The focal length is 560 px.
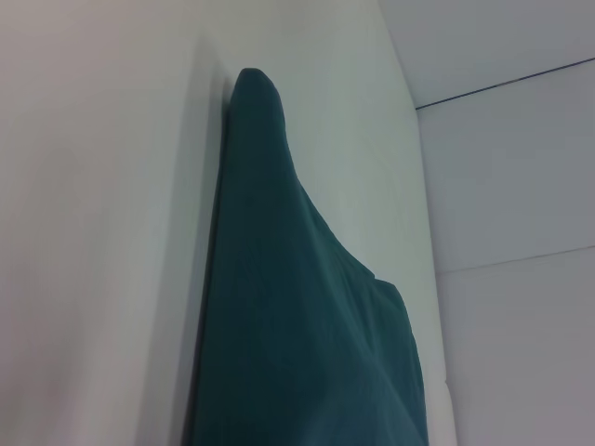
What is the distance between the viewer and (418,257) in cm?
86.6

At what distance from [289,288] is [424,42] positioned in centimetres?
90.3

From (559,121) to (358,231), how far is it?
658 mm

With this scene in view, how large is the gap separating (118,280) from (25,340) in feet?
0.15

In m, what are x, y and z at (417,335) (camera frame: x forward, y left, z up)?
(0.724, -0.162, -0.139)

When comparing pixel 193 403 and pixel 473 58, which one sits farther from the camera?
pixel 473 58

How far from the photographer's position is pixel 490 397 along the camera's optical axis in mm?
850

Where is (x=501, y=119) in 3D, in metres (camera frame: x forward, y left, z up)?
(1.083, -0.399, 0.205)

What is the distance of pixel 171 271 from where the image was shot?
0.796ft

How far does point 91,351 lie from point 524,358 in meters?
0.80

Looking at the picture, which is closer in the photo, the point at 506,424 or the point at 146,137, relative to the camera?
the point at 146,137

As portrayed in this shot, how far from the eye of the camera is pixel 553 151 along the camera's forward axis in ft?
3.28

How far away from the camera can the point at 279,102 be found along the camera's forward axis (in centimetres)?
31.7

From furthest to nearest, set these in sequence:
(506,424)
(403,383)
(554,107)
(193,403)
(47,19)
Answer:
1. (554,107)
2. (506,424)
3. (403,383)
4. (193,403)
5. (47,19)

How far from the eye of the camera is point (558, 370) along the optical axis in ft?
2.71

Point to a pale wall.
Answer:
(521, 185)

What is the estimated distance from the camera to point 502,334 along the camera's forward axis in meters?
0.89

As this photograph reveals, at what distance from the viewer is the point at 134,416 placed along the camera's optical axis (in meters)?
0.20
